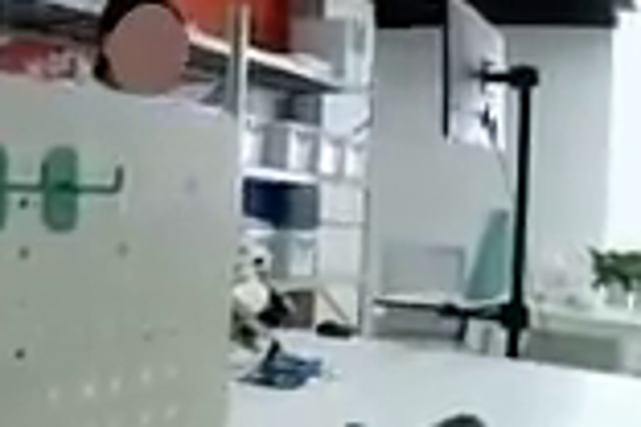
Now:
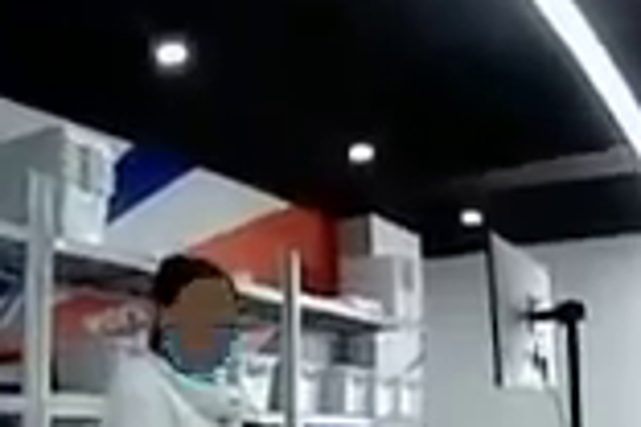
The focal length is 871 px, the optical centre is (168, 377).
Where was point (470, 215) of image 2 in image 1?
out of view
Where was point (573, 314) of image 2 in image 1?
[526, 79]
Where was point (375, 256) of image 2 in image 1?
[327, 19]
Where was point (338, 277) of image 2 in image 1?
[288, 37]
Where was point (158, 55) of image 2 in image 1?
out of view
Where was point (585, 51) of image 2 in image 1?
out of view
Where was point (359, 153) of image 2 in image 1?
out of view
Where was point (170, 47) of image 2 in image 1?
out of view
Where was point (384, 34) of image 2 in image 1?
out of view
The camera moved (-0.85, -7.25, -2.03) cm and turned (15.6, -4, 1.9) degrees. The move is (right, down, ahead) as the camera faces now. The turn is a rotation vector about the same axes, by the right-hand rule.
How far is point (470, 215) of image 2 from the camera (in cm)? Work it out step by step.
Same point in image 1: out of view, so can't triangulate
Estimated depth ≈ 576.6 cm
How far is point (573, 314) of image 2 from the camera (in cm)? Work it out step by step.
Same point in image 1: (526, 79)
Lens distortion: too large to triangulate
Estimated depth ≈ 209.3 cm
